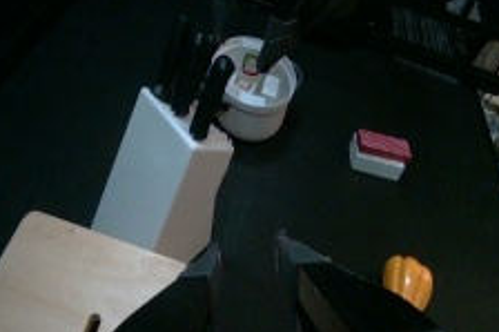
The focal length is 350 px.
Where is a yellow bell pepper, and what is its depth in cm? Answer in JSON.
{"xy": [413, 281], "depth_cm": 36.0}
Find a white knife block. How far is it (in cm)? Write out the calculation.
Pixel: (163, 186)
Endpoints: (115, 158), (214, 194)
Span in pixels = √((214 − 115)² + (194 − 158)²) = 105 px
True span ≈ 9.1 cm
Distance from the camera = focal length × true span / span in pixels = 350 × 9.1 / 105 = 30.3 cm
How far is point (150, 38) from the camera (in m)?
0.540
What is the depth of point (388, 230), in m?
0.446
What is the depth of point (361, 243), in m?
0.428
